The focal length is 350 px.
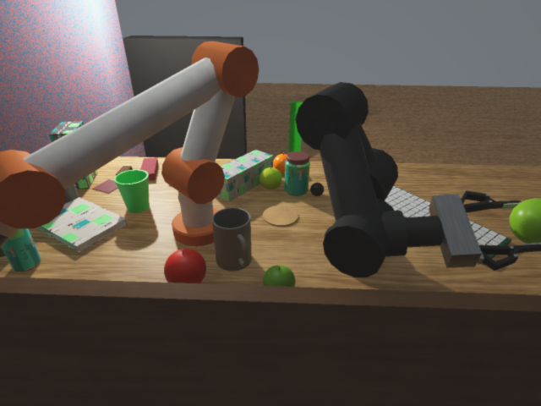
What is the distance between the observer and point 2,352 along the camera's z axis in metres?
0.369

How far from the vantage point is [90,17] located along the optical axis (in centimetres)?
144.8

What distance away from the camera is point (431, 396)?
38.1cm

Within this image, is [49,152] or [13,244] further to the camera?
[13,244]

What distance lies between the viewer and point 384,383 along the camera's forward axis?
1.221 feet

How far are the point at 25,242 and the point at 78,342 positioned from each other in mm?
463

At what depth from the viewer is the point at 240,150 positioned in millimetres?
2158

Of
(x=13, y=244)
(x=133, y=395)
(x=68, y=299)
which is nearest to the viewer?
(x=68, y=299)

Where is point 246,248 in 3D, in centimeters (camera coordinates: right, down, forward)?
(-4.7, 8.8, 66.9)

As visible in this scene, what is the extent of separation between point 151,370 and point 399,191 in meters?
0.822

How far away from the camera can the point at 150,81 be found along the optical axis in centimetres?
195.8

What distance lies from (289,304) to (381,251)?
289 mm

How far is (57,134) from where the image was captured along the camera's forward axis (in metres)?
0.933

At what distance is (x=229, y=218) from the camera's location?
0.751m

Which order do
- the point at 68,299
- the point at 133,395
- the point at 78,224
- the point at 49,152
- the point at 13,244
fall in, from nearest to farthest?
the point at 68,299
the point at 133,395
the point at 49,152
the point at 13,244
the point at 78,224

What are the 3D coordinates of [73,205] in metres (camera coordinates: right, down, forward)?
(-0.519, 0.008, 0.913)

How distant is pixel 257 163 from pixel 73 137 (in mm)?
531

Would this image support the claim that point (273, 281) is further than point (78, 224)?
No

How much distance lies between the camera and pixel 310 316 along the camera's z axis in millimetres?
322

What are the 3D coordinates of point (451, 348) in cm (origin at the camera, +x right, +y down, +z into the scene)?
(17.7, 14.1, 33.7)

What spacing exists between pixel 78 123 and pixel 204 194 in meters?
0.537

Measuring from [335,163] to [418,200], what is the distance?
1.457ft
